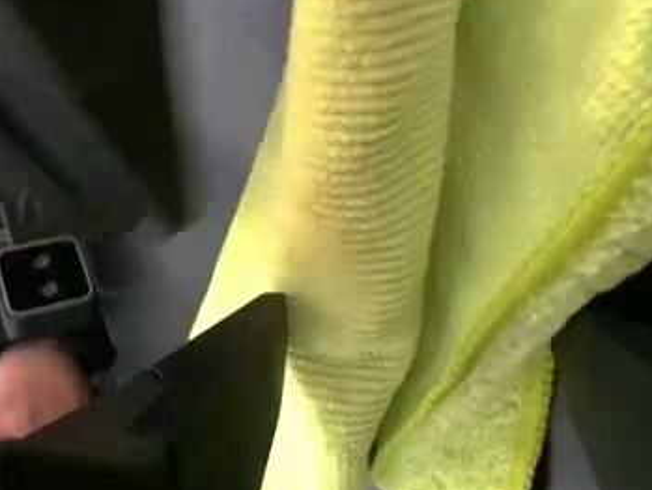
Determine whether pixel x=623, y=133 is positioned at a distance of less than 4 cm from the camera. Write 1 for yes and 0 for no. 0
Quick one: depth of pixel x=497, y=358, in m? That's 0.101 m.
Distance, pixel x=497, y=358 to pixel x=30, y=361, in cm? roughly 31.1 cm
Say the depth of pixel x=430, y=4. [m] About 0.086 m.
